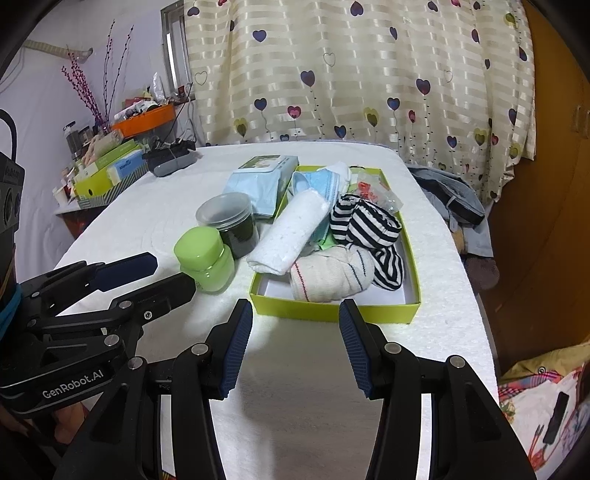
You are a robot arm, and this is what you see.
Operator: Do you see a lime-green box anywhere?
Robot: yep
Operator: Find the blue face mask. Give the pixel, then the depth in m.
Robot: 321,183, 0.25m
Operator: Tell me the distance between the camera and the cream sock roll.
Robot: 0.19m
Operator: closer one? the rolled white towel / pixel 461,141
Robot: the rolled white towel
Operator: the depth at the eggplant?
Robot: not in frame
